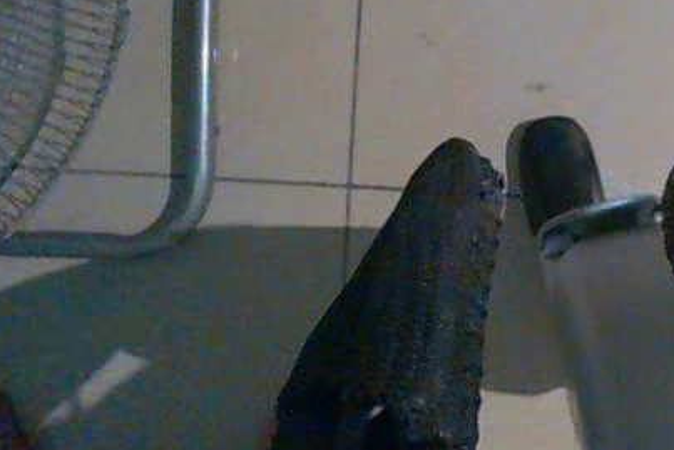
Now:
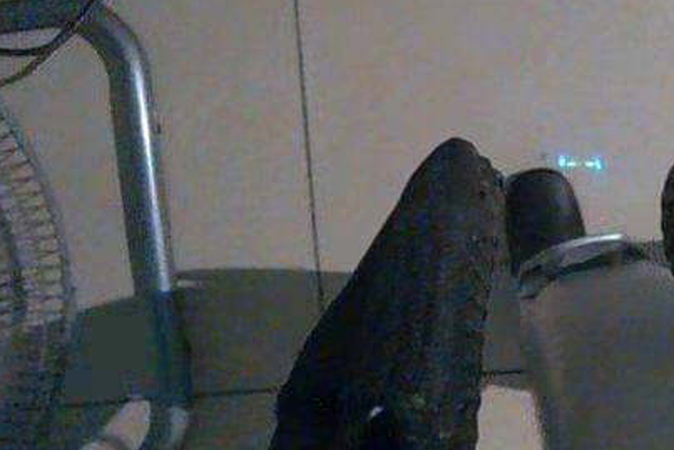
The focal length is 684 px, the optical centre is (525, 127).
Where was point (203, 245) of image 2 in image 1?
[246, 32]
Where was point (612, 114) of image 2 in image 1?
out of view
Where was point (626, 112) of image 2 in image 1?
out of view
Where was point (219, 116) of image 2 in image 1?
out of view
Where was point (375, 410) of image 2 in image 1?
on the gripper
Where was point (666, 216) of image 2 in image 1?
on the gripper
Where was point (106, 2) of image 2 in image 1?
out of view
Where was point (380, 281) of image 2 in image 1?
on the gripper
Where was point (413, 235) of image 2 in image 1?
on the gripper
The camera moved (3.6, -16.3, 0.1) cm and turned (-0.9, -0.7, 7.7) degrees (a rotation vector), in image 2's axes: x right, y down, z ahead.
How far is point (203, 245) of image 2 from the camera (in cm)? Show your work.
In image 1: (246, 32)
Lens distortion: small
Without the rotation = (246, 32) rotated by (0.9, 0.7, -7.7) degrees = (244, 59)
Parallax in y = 59 - 245 = -186 px
Pixels from centre = 59 - 127 = -68 px
Depth = (focal length * move down - pixels from centre * move ahead) / parallax = (684 * (-16.3) - (-68) * 0.1) / (-186) = (-11149.2 - (-6.8)) / (-186) = -11142.4 / (-186) = 59.9 cm
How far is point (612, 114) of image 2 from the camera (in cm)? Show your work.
In image 1: out of view, so can't triangulate
Estimated depth ≈ 60.9 cm
